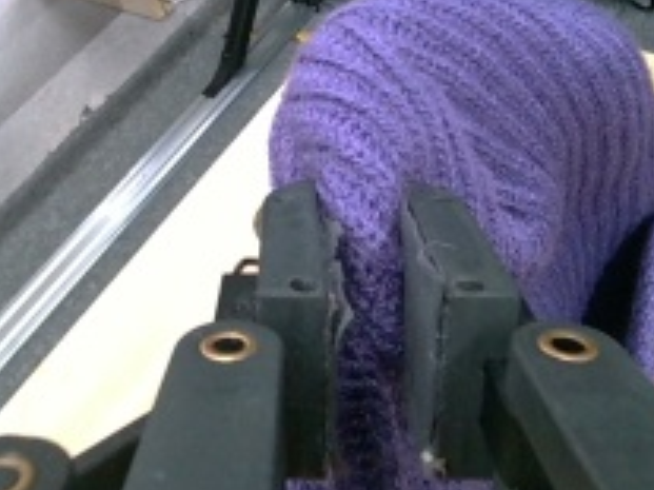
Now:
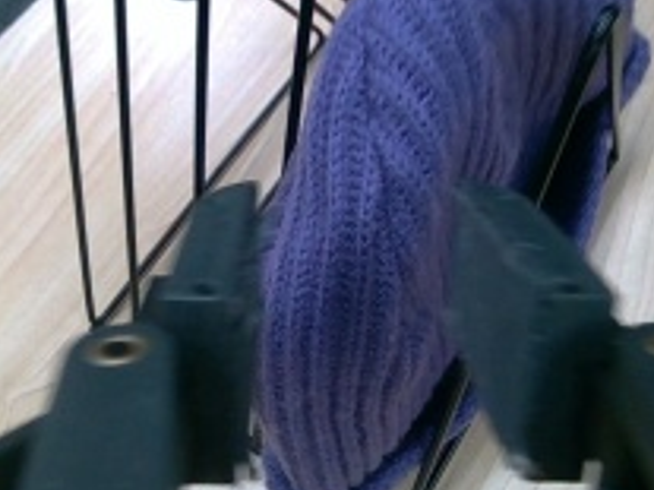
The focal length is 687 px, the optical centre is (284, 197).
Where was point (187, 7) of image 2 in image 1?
hidden
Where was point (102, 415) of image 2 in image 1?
on the gripper
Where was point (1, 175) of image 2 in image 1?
[125, 413]
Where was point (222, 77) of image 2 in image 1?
hidden
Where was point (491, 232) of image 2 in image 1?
on the gripper
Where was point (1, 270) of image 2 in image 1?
out of view
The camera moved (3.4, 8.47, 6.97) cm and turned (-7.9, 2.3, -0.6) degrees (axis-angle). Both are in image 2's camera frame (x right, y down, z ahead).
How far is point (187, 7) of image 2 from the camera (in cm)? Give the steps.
Same point in image 1: hidden, so can't triangulate
Estimated depth ~ 39.9 cm
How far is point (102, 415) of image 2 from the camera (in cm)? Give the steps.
Same point in image 1: it moves with the camera, so can't triangulate
Estimated depth ~ 6.0 cm
